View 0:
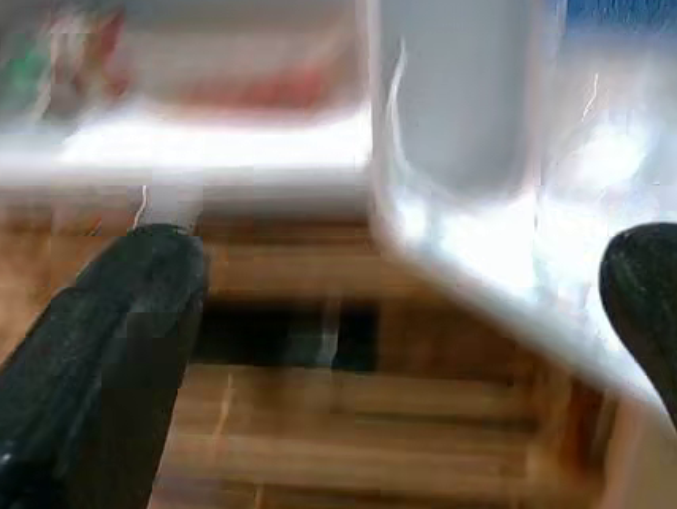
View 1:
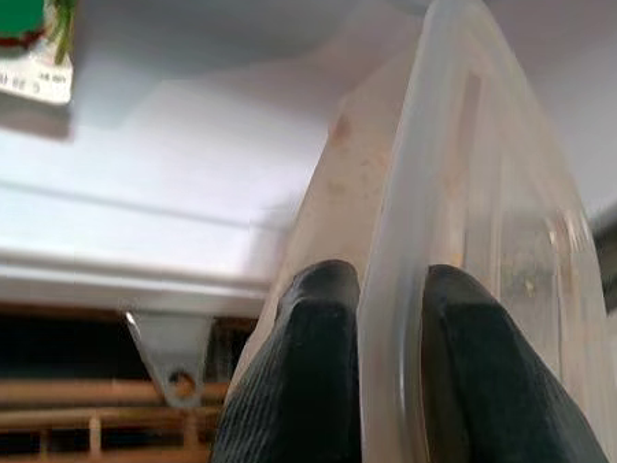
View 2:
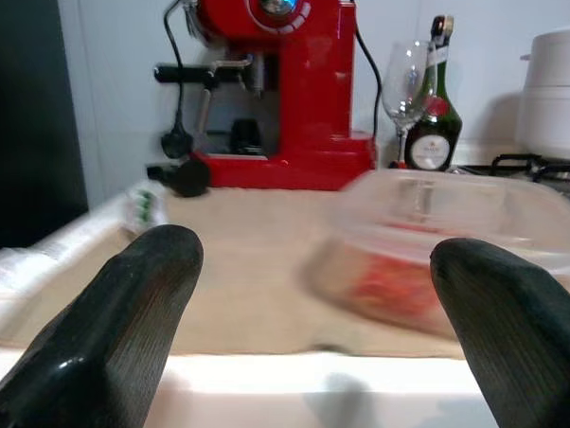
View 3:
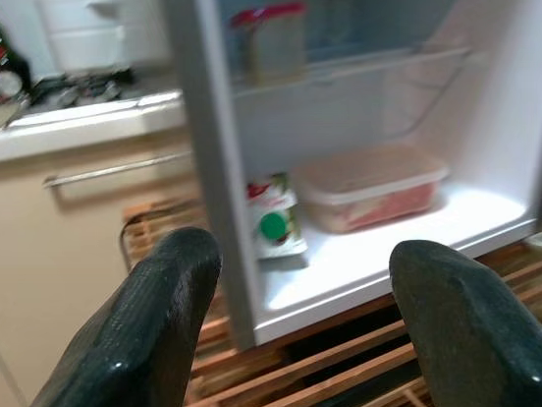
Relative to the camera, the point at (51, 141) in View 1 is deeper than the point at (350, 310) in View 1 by 0.18 metres.
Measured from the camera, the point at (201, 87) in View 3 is 0.28 metres away.
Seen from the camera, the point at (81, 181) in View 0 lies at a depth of 0.45 metres.
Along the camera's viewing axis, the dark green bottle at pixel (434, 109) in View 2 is 0.58 metres out.
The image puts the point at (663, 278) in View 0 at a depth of 0.09 metres.
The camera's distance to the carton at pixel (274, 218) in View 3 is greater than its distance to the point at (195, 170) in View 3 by 0.13 metres.
